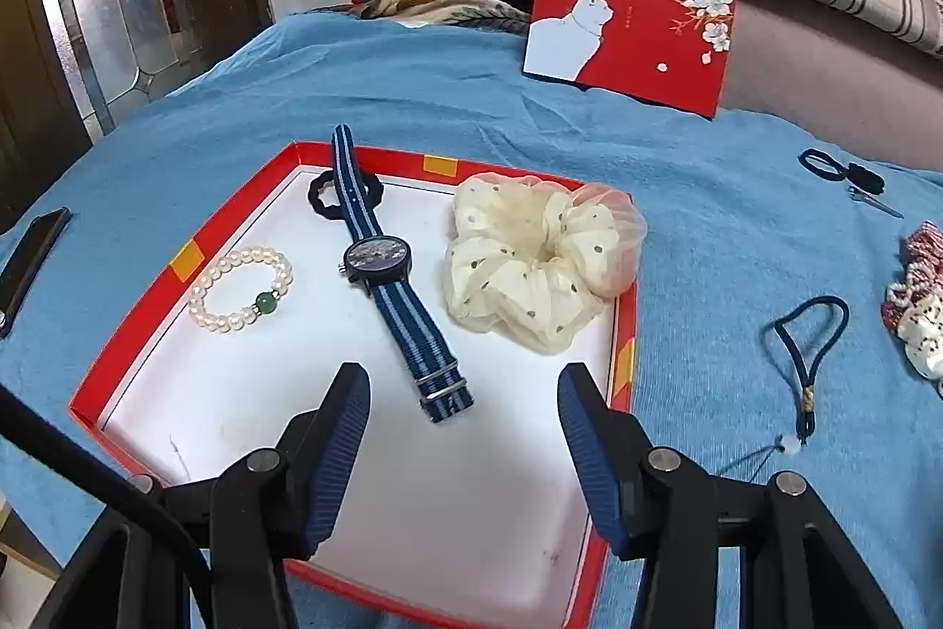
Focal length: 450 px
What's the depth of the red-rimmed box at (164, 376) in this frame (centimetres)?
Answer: roughly 20.6 cm
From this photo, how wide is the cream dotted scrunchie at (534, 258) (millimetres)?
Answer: roughly 102 mm
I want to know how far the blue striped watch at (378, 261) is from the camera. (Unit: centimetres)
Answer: roughly 24.1 cm
